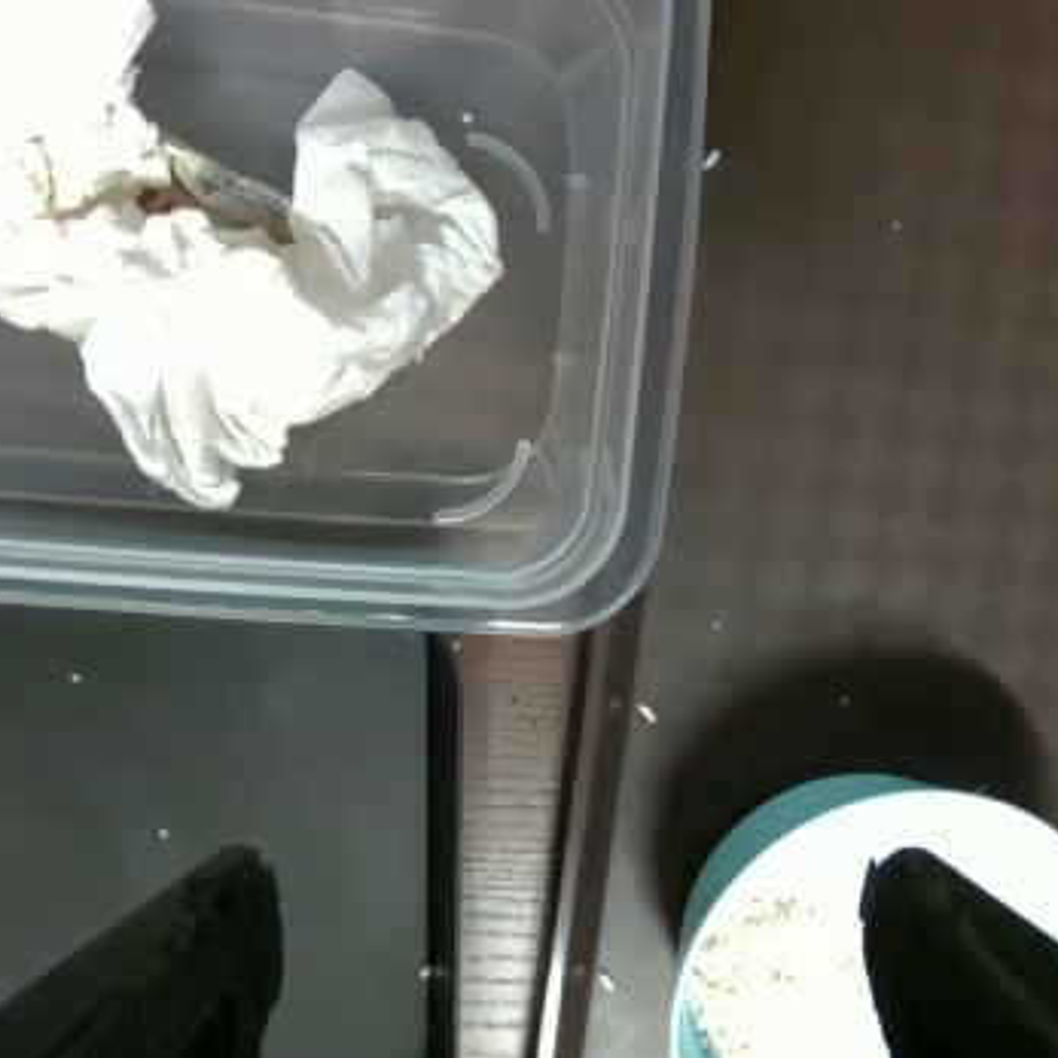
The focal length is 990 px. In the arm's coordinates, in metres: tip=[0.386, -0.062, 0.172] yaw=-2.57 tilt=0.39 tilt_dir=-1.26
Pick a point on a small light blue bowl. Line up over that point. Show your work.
Small light blue bowl: at (843, 821)
Spot straight below the gripper: (498, 619)
Gap right in the image ≈ 0.082 m
Gap up in the image ≈ -0.043 m
Image right, in the arm's axes = (cos(yaw), sin(yaw)) = (cos(-2.57), sin(-2.57)) = (-0.841, -0.541)
Image up, in the arm's axes = (-sin(yaw), cos(yaw)) = (0.541, -0.841)
Move = gap right × image right + gap up × image up = 0.082 × (-0.841, -0.541) + (-0.043) × (0.541, -0.841) = (-0.092, -0.008) m
New position = tip + move = (0.386, -0.062) + (-0.092, -0.008) = (0.294, -0.070) m
Distance to move = √((-0.092)² + (-0.008)²) = 0.092 m
Lined up before the move (within 0.02 m)? 0.092 ≥ 0.02, so no
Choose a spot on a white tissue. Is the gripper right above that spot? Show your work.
White tissue: at (239, 330)
Spot straight below the gripper: (498, 619)
Gap right in the image ≈ -0.054 m
Gap up in the image ≈ 0.068 m
Image right, in the arm's axes = (cos(yaw), sin(yaw)) = (cos(-2.57), sin(-2.57)) = (-0.841, -0.541)
Image up, in the arm's axes = (-sin(yaw), cos(yaw)) = (0.541, -0.841)
Move = gap right × image right + gap up × image up = -0.054 × (-0.841, -0.541) + 0.068 × (0.541, -0.841) = (0.082, -0.028) m
New position = tip + move = (0.386, -0.062) + (0.082, -0.028) = (0.468, -0.090) m
Distance to move = √(0.082² + (-0.028)²) = 0.087 m
Lined up (within 0.02 m)? 0.087 ≥ 0.02, so no
